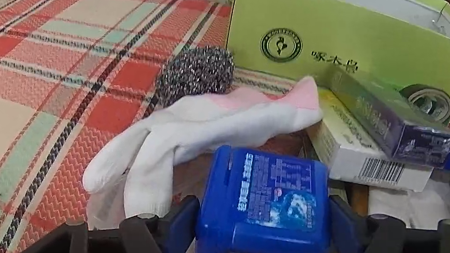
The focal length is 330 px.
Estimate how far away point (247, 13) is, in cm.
26.2
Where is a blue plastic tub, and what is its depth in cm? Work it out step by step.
Location: (263, 212)
Edges: (199, 210), (329, 229)
Apparent size = √((329 − 199)² + (229 − 210)²) = 131 px
Physical size ≈ 5.3 cm
Depth = focal length × physical size ÷ apparent size = 330 × 5.3 ÷ 131 = 13.4 cm
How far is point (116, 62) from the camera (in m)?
0.265
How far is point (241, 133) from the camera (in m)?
0.179
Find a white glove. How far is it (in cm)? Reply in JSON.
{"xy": [179, 141], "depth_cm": 16.7}
